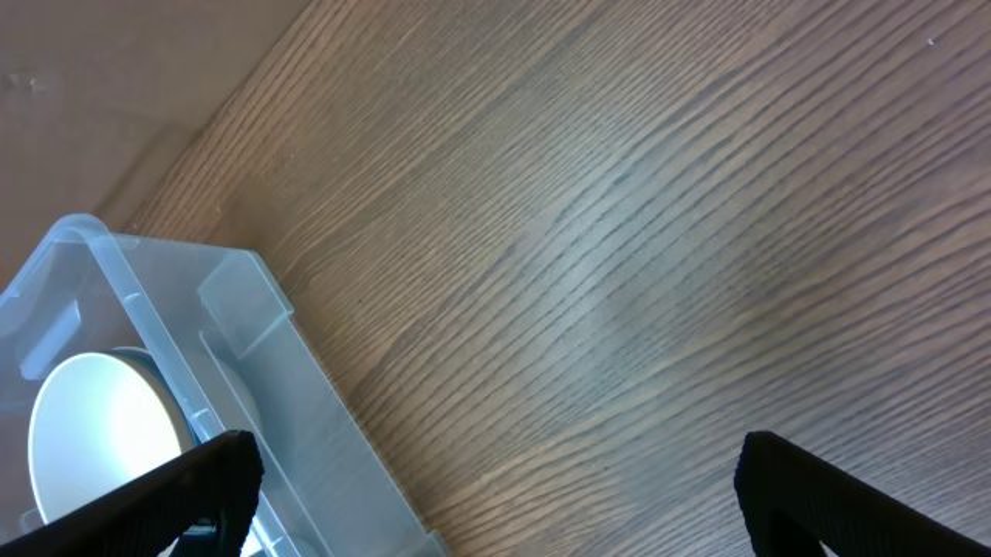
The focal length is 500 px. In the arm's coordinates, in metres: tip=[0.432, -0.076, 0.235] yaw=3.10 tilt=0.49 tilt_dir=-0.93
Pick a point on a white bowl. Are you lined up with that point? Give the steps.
White bowl: pixel (109, 432)
Going straight down, the gripper lands at: (614, 312)
Error right in the picture ≈ -0.373 m
Error up in the picture ≈ -0.101 m
Picture right, in the arm's axes = (cos(yaw), sin(yaw)) = (cos(3.10), sin(3.10)) = (-0.999, 0.042)
Picture up, in the arm's axes = (-sin(yaw), cos(yaw)) = (-0.042, -0.999)
Move = error right · picture right + error up · picture up = -0.373 · (-0.999, 0.042) + (-0.101) · (-0.042, -0.999) = (0.377, 0.085) m
New position = tip + move = (0.432, -0.076) + (0.377, 0.085) = (0.809, 0.009) m
Length of the move = √(0.377² + 0.085²) = 0.386 m
Lined up (within 0.02 m)? 0.386 ≥ 0.02, so no
